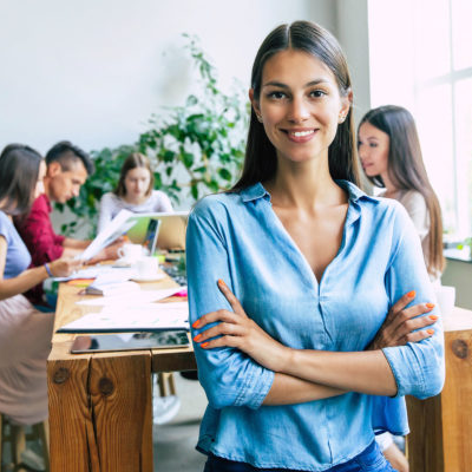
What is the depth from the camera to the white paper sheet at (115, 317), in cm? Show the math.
Edges: (59, 327), (189, 322)
Real span across the line of sight ≈ 33.5 cm
Apparent span = √((189 − 59)² + (327 − 322)²) = 130 px
Focal length ≈ 650 px
Distance from the camera = focal length × real span ÷ apparent span = 650 × 33.5 ÷ 130 = 167.5 cm
